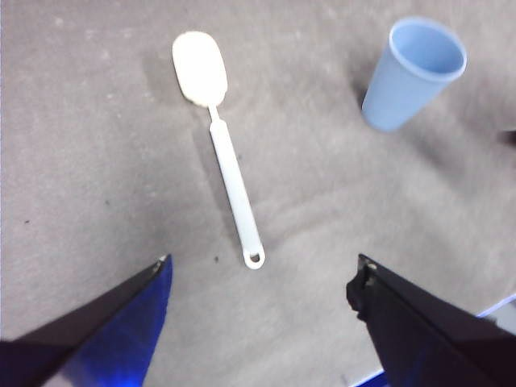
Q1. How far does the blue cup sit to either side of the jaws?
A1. Right 18.2 centimeters.

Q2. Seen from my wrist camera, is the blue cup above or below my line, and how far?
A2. Up 7.2 centimeters.

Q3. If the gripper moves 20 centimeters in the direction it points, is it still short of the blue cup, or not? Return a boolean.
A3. True

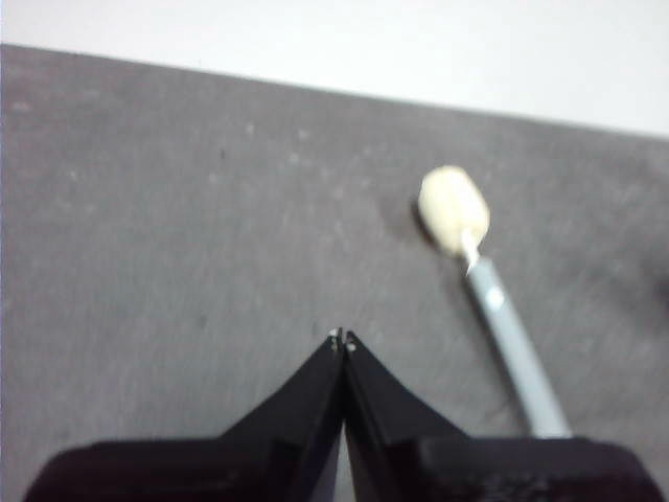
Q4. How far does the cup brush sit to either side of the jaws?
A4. Right 9.5 centimeters.

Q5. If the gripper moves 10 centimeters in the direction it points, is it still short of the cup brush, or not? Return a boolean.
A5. True

